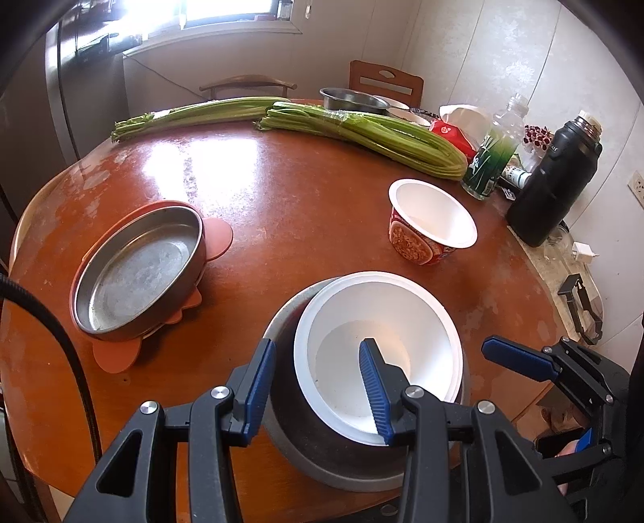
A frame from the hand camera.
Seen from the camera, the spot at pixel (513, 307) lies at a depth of 0.25m.
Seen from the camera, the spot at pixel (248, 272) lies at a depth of 0.22m.
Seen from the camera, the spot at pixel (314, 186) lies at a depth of 0.31m.
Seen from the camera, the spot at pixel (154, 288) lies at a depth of 0.16m.
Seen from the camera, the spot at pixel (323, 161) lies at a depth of 0.35m.
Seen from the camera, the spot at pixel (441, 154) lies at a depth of 0.36m.
